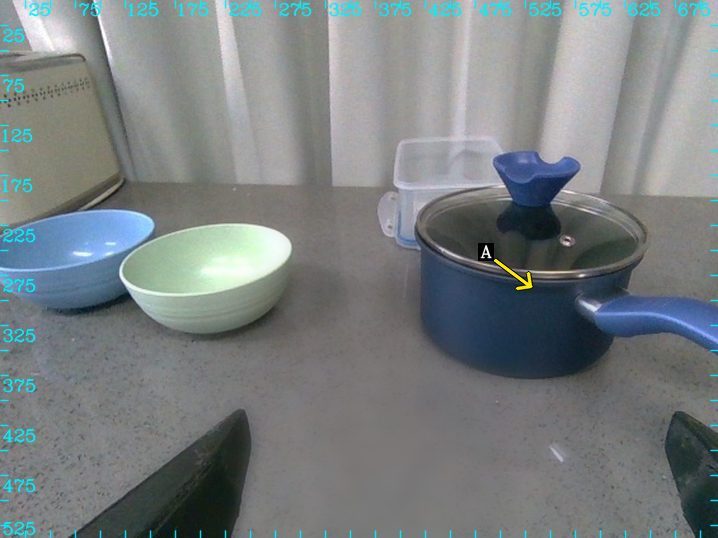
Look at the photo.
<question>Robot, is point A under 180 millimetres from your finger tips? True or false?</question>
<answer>false</answer>
